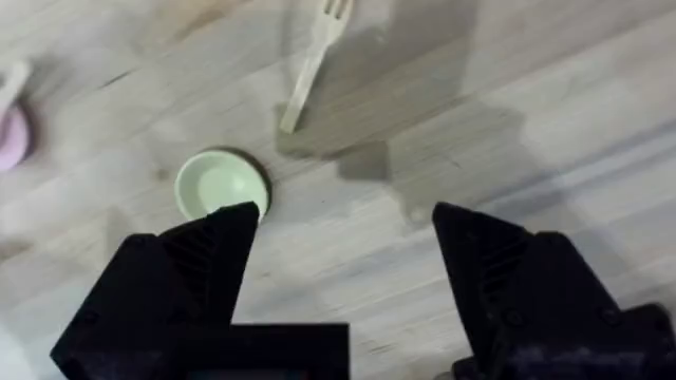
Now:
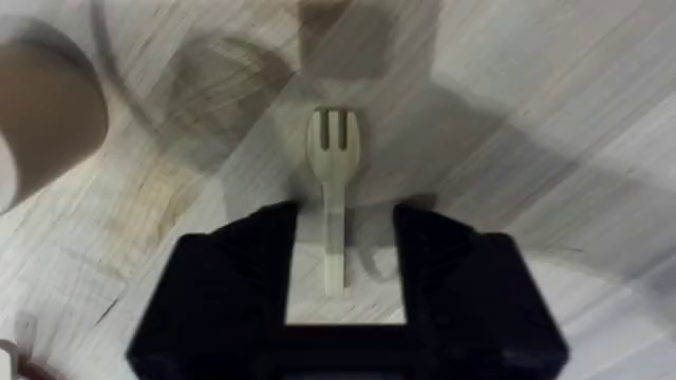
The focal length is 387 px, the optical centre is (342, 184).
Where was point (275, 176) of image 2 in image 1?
[283, 21]
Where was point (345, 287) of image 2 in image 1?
[294, 131]
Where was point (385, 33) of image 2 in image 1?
out of view
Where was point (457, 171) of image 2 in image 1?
[399, 69]
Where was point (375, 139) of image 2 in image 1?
[356, 23]
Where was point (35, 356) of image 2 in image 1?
[34, 97]
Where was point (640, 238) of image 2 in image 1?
[496, 171]
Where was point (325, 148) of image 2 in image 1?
[324, 13]
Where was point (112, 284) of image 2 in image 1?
[129, 58]
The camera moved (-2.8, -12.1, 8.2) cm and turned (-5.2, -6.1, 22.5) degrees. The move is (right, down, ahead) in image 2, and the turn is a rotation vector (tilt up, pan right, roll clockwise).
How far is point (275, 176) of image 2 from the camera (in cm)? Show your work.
Same point in image 1: (283, 21)
Lens distortion: small
Without the rotation = (283, 21) rotated by (5.2, 6.1, -22.5) degrees = (256, 11)
Parallax in y = 11 - 176 = -165 px
Pixels from centre = 11 - 184 = -173 px
Depth = (focal length × move down - pixels from centre × move ahead) / parallax = (387 × (-12.1) - (-173) × 8.2) / (-165) = (-4682.7 - (-1418.6)) / (-165) = -3264.1 / (-165) = 19.8 cm
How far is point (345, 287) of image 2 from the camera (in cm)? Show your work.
Same point in image 1: (294, 131)
Lens distortion: small
Without the rotation = (294, 131) rotated by (5.2, 6.1, -22.5) degrees = (311, 111)
Parallax in y = 111 - 287 = -176 px
Pixels from centre = 111 - 184 = -73 px
Depth = (focal length × move down - pixels from centre × move ahead) / parallax = (387 × (-12.1) - (-73) × 8.2) / (-176) = (-4682.7 - (-598.6)) / (-176) = -4084.1 / (-176) = 23.2 cm
